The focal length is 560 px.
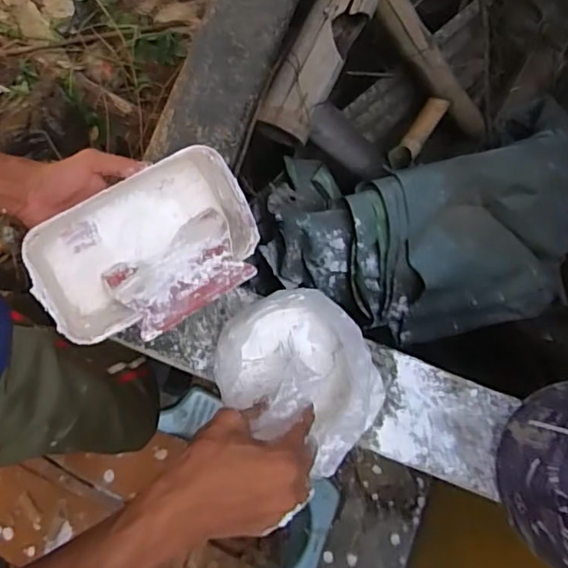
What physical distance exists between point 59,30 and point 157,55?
255 mm

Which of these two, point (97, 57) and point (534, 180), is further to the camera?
point (97, 57)

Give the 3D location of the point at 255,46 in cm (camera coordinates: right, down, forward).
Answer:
(-3.2, -26.7, 59.8)

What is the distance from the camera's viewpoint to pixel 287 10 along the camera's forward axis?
2.025 feet

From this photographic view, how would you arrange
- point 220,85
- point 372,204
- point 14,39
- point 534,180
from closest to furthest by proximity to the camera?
point 220,85 → point 372,204 → point 534,180 → point 14,39

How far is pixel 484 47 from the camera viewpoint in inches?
45.26

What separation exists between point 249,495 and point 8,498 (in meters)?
1.011

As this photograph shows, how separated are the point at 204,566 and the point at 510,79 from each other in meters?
1.203

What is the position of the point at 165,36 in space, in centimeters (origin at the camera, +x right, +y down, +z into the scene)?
(-29.8, -63.2, 131.9)

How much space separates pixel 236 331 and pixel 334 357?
11.8cm

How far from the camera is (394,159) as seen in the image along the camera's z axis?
40.22 inches

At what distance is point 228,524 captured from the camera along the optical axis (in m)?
0.425

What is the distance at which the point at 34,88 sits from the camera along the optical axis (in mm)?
1197

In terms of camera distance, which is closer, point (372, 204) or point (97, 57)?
point (372, 204)

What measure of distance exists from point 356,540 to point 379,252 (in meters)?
0.727

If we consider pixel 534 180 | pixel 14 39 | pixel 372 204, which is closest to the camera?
pixel 372 204

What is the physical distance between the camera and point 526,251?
0.961m

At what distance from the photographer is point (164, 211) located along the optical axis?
1.712 ft

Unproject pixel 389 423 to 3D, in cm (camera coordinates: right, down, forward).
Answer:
(9.2, 12.6, 59.4)

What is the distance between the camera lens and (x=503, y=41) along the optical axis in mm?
1223

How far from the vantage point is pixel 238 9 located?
1.934ft

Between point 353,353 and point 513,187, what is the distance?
0.534 metres
